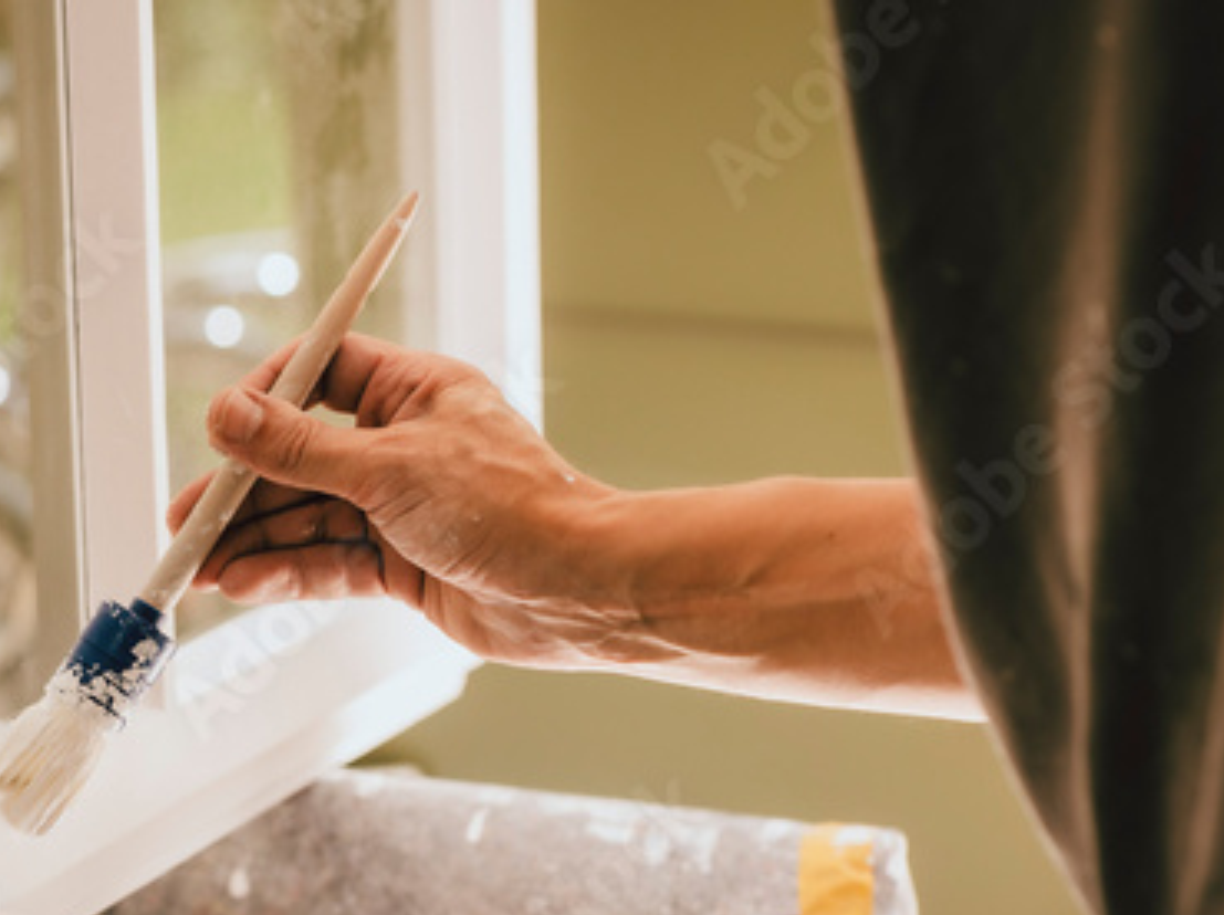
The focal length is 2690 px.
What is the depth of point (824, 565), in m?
0.876
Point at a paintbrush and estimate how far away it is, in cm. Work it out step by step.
Location: (147, 618)
Edge pixels: (14, 817), (412, 193)
Size in the image = sqrt((412 - 14)^2 + (817 - 193)^2) = 740 px
True size ≈ 24.1 cm
Distance = focal length * true size / size in the image = 2690 * 24.1 / 740 = 87.6 cm
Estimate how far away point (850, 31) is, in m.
0.619
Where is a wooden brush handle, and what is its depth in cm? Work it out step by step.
Location: (280, 389)
Edge pixels: (154, 605), (416, 193)
Size in the image = sqrt((416 - 154)^2 + (605 - 193)^2) = 488 px
True size ≈ 16.3 cm
Distance = focal length * true size / size in the image = 2690 * 16.3 / 488 = 89.9 cm
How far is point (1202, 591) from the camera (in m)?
0.591
